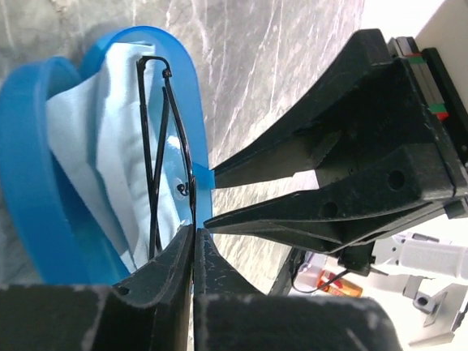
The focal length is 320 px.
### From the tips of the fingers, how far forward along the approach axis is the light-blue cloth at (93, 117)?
Around 0.7 in.

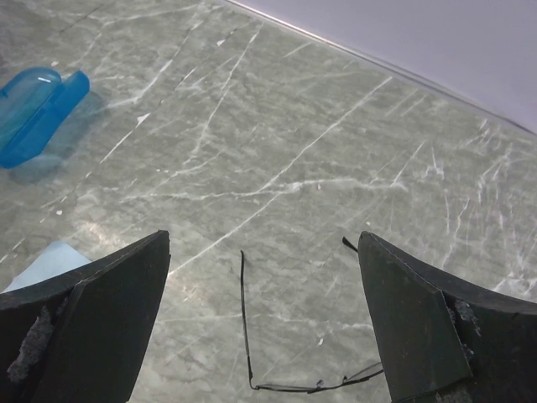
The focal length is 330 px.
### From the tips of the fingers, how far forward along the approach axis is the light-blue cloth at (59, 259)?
Around 3.7 in.

